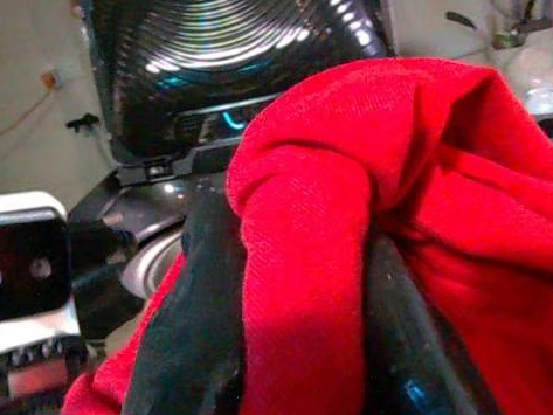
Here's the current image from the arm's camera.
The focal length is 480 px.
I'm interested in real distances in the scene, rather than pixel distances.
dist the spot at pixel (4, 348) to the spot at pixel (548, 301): 0.180 meters
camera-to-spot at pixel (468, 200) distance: 0.087 meters
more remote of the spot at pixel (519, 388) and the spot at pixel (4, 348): the spot at pixel (4, 348)
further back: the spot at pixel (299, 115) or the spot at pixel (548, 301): the spot at pixel (548, 301)
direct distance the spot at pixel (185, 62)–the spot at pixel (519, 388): 0.714 meters
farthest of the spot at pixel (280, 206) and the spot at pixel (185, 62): the spot at pixel (185, 62)
